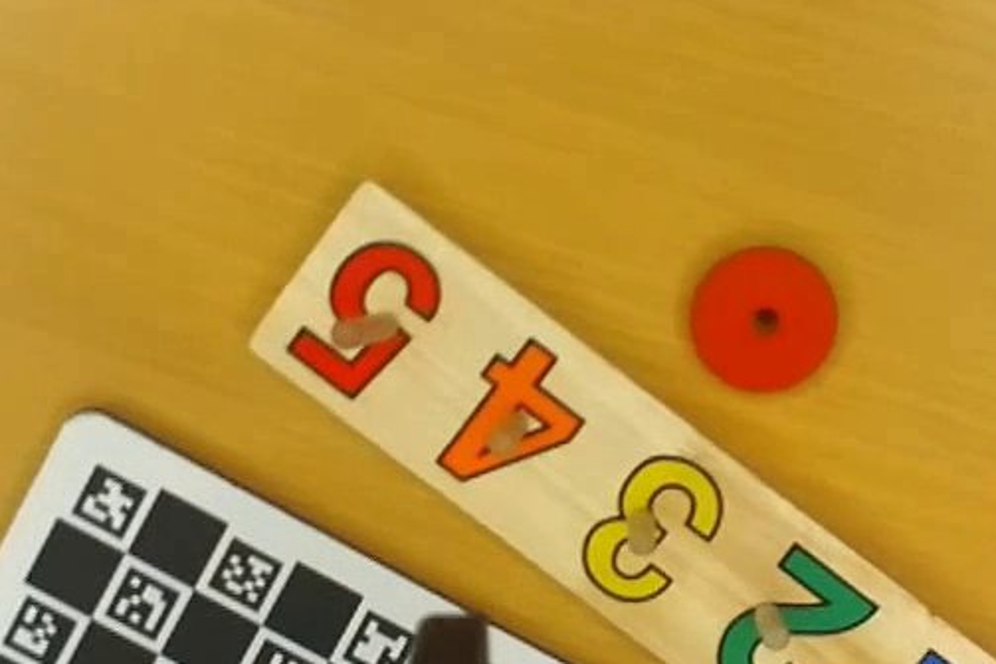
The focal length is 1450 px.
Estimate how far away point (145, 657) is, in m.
0.383
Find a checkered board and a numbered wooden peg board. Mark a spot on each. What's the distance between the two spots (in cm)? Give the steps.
Checkered board: pixel (175, 655), depth ≈ 38.3 cm
Numbered wooden peg board: pixel (412, 343), depth ≈ 37.4 cm
Gap across the image ≈ 10.3 cm
Depth gap = 38.3 − 37.4 = 0.9 cm
Straight-line distance = √(gap across the image² + depth gap²) = √(10.3² + 0.9²) = 10.3 cm
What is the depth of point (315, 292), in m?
0.374
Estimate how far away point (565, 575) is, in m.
0.378
